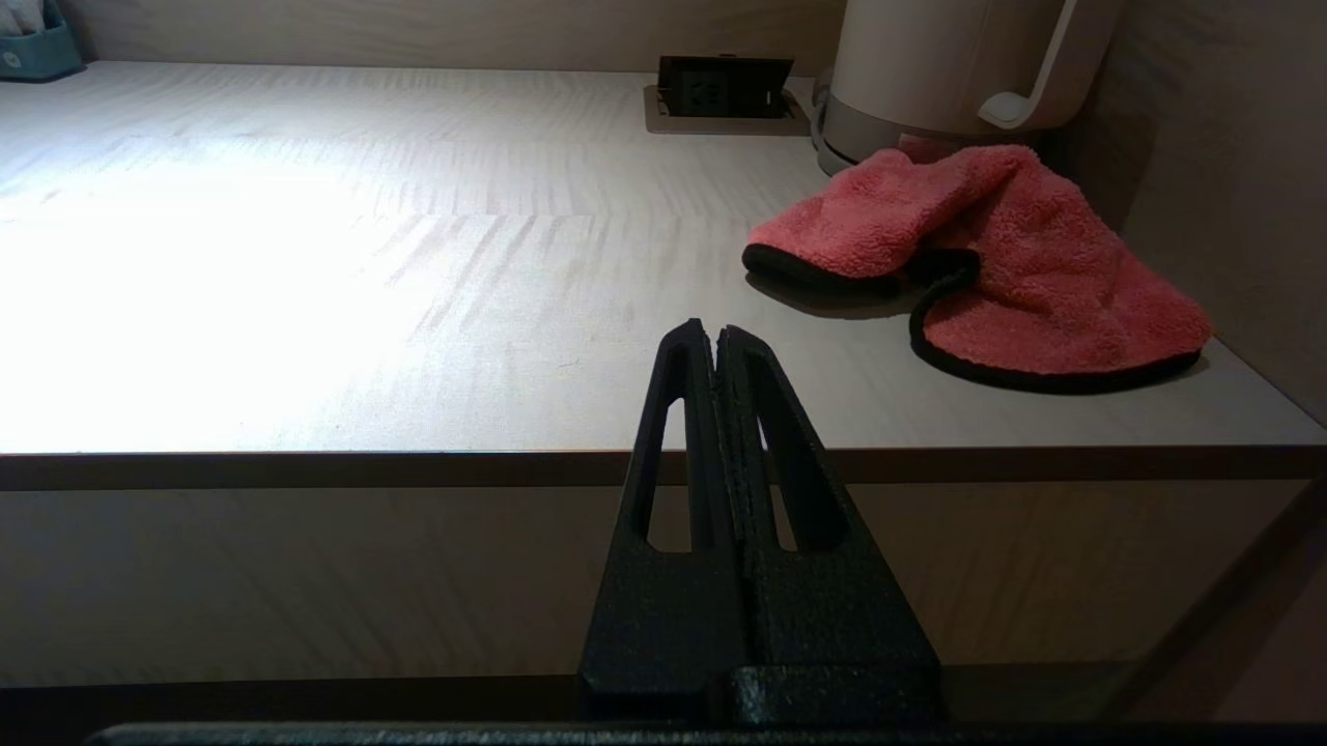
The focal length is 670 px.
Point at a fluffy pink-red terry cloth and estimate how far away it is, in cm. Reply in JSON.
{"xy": [1048, 314], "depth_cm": 31.2}
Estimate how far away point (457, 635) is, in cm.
32.3
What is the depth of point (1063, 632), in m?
0.35
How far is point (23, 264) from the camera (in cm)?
34.3
